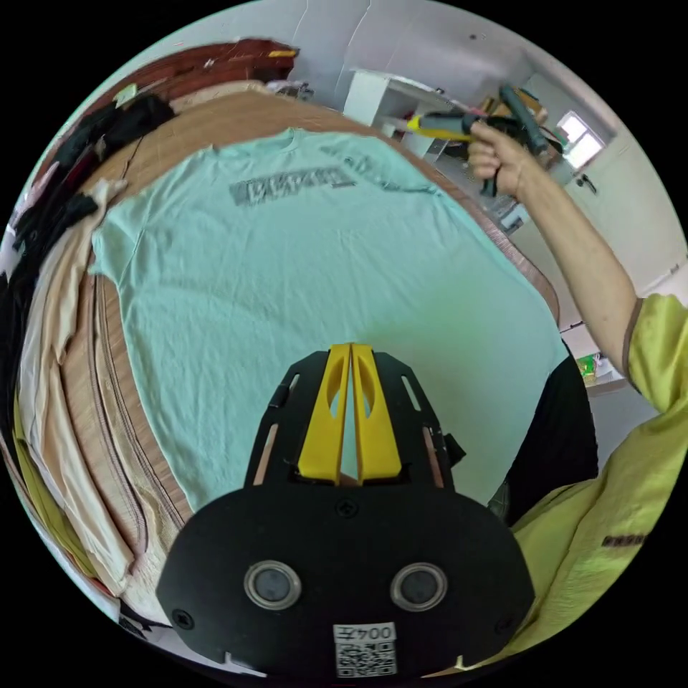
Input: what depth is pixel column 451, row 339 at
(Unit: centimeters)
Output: 24.8cm
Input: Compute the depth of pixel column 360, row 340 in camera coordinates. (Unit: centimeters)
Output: 22.3cm
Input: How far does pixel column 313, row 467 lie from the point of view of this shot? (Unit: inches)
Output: 2.4in
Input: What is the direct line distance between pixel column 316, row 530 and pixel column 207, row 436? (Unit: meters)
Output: 0.181m
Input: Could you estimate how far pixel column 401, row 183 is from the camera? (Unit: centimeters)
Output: 35.3cm
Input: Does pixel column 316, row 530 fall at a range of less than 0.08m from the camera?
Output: Yes
